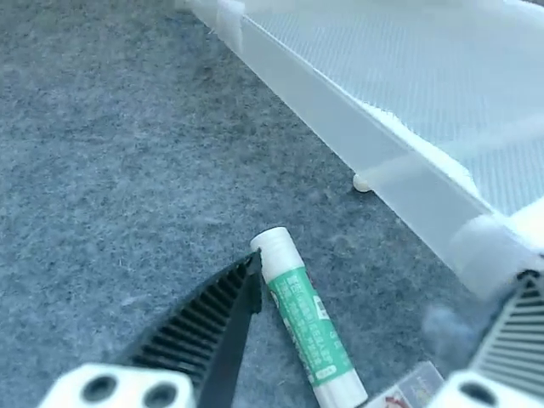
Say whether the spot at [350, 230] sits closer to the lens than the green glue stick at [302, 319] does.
No

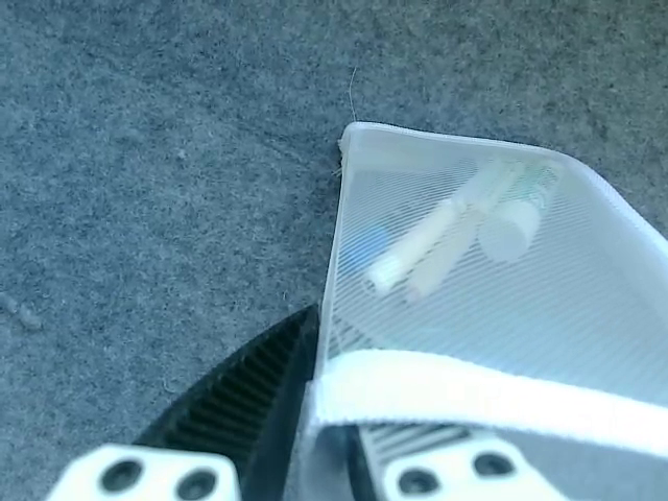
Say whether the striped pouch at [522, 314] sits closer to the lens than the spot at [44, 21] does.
Yes

